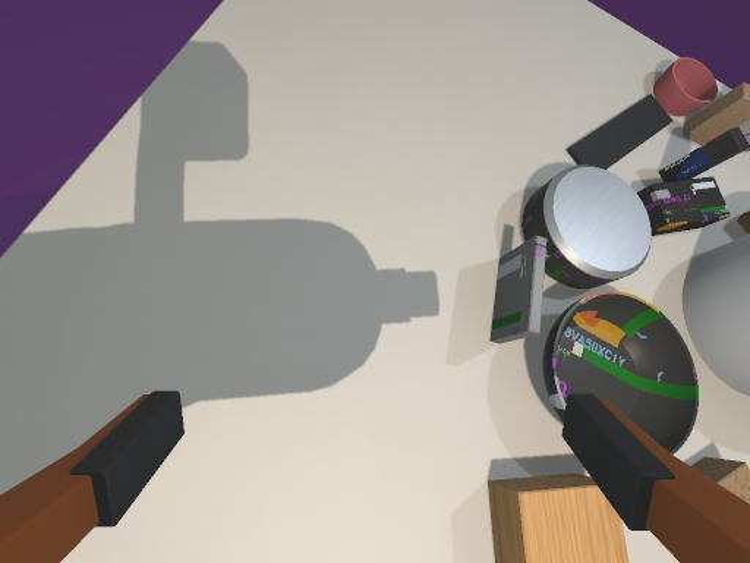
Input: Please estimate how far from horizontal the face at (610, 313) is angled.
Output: Approximately 53 degrees.
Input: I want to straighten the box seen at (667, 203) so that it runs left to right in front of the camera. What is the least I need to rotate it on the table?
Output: Approximately 13 degrees.
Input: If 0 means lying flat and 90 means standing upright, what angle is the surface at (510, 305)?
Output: Approximately 90 degrees.
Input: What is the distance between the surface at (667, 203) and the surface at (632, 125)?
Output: Approximately 87 mm.
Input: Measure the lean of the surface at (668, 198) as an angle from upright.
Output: Approximately 89 degrees.
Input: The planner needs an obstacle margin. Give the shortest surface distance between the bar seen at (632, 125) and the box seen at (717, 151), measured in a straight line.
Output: Approximately 27 mm.
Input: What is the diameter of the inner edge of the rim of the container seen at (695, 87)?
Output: Approximately 43 mm.
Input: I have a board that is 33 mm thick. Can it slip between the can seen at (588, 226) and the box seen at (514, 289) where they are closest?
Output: No.
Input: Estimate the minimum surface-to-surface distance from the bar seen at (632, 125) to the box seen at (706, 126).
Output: Approximately 14 mm.
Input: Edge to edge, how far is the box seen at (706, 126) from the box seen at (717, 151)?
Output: Approximately 45 mm.
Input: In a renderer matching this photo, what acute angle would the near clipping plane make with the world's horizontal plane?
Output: Approximately 20 degrees.
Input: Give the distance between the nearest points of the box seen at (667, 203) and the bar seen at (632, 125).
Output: Approximately 29 mm.
